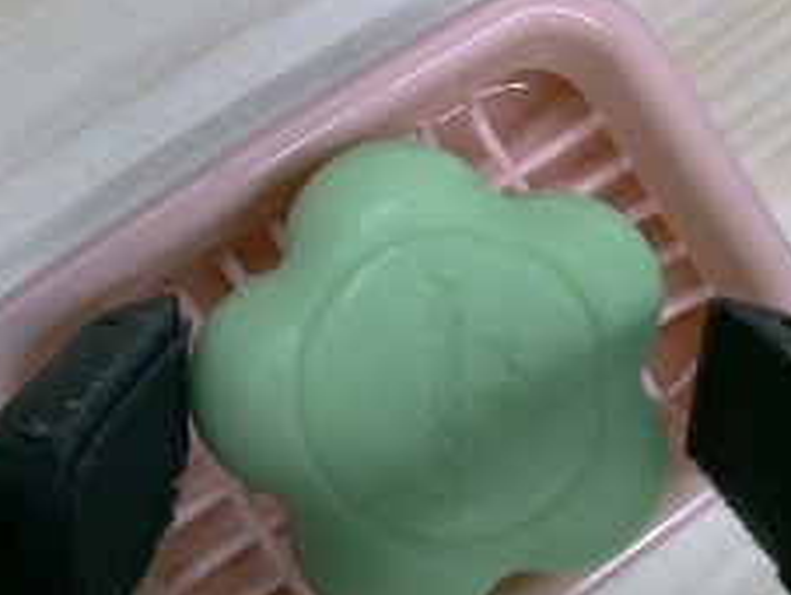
If this photo were rotated a quarter turn clockwise, which part would the pink soap dish at 537,85 end up in, top or bottom? Answer in JSON.

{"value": "bottom"}

If a curtain were drawn across the photo starting from the right edge, would the pink soap dish at 537,85 be hidden before the centre is? Answer in JSON.

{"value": "yes"}

